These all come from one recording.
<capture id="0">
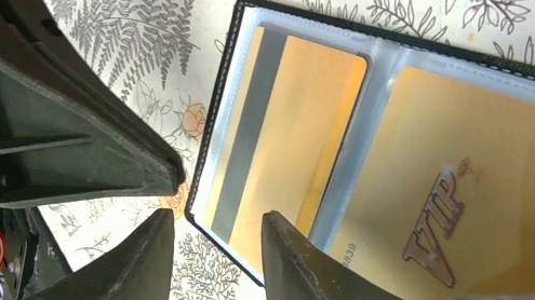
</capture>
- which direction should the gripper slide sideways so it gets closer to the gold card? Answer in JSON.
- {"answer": "right"}
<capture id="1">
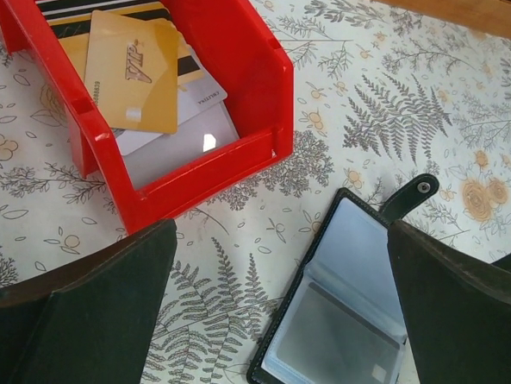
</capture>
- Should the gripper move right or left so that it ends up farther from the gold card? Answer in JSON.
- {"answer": "right"}
